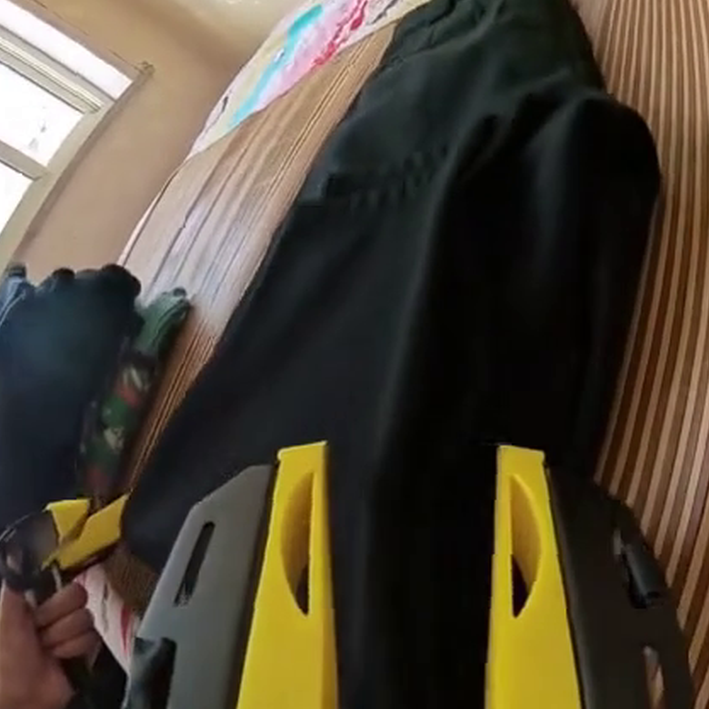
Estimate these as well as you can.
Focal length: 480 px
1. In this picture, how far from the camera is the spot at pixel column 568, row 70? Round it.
Approx. 32 cm
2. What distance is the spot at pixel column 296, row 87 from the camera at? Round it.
Approx. 98 cm
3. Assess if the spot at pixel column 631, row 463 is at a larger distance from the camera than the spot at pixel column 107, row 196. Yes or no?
No
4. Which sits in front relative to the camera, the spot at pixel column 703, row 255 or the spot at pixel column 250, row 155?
The spot at pixel column 703, row 255
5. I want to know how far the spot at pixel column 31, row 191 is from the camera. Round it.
Approx. 181 cm
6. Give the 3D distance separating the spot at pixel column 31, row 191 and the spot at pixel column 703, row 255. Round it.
Approx. 235 cm
